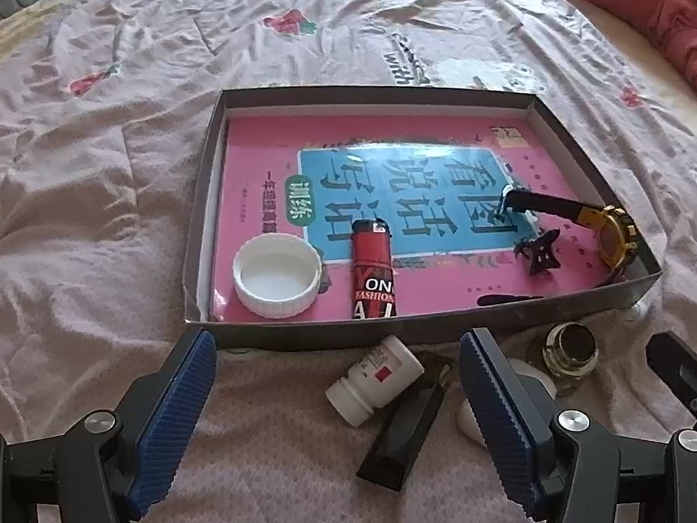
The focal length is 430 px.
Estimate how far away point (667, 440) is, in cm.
19.0
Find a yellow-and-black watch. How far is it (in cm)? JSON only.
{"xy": [618, 233], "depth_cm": 25.4}
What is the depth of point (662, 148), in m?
0.422
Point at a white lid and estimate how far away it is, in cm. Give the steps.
Location: (277, 275)
Endpoints: (232, 269), (321, 282)
Size in pixels = sqrt((321 - 232)^2 + (282 - 269)^2) = 90 px
True size: about 5.1 cm
Depth = focal length * true size / size in pixels = 430 * 5.1 / 90 = 24.4 cm
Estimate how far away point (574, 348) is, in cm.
21.6
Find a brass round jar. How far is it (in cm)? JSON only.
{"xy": [571, 353], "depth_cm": 21.4}
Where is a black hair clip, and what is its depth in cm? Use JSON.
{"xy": [541, 254], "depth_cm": 26.6}
